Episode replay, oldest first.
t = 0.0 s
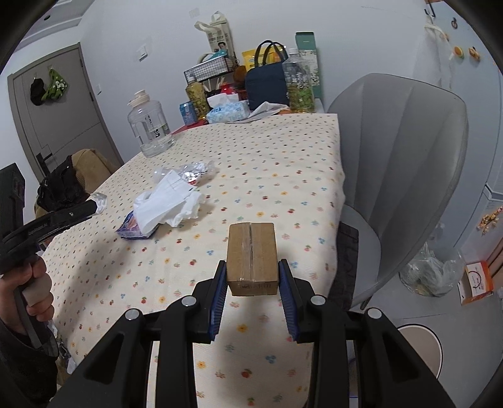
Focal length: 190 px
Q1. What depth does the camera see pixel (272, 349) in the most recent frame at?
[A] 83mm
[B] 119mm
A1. [B]

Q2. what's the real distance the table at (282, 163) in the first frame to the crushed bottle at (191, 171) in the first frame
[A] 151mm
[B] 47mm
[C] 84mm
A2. [A]

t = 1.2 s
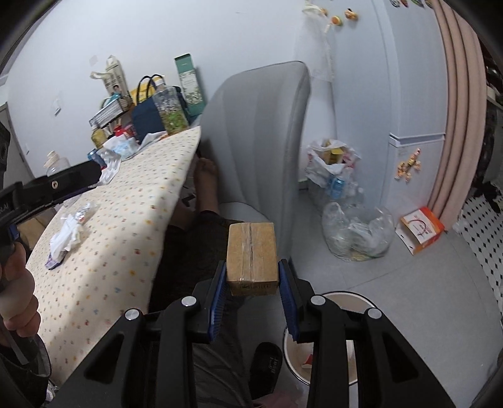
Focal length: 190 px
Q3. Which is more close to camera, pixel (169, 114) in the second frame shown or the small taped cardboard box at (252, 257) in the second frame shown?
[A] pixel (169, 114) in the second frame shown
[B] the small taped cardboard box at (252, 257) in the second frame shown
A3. [B]

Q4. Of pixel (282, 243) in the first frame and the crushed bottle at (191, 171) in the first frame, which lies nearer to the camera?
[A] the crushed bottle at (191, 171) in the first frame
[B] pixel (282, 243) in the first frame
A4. [B]

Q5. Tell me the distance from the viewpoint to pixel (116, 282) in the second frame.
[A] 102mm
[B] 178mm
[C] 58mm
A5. [B]

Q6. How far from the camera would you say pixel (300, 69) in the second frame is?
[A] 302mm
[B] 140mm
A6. [A]

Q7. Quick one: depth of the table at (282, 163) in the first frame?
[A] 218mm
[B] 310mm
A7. [B]

